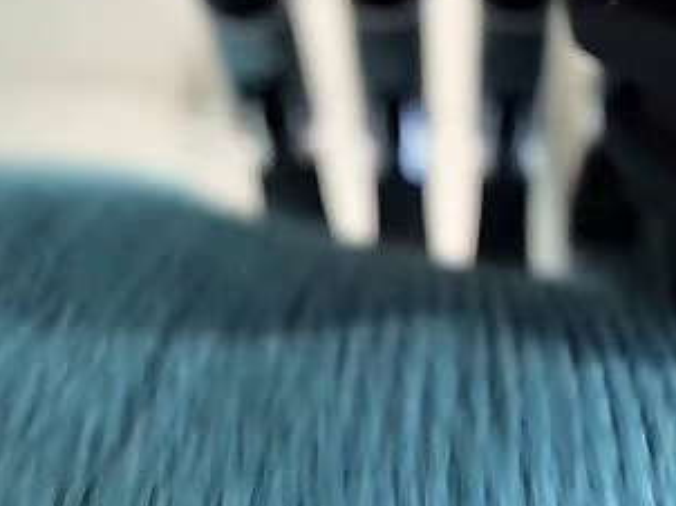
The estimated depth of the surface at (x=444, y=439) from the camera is 6.9 centimeters.
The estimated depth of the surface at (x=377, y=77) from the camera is 16.7 centimeters.
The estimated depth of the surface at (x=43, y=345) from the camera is 7.8 centimeters.
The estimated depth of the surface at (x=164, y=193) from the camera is 9.7 centimeters.
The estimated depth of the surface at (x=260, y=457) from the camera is 6.9 centimeters.
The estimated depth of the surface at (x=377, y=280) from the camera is 8.3 centimeters.
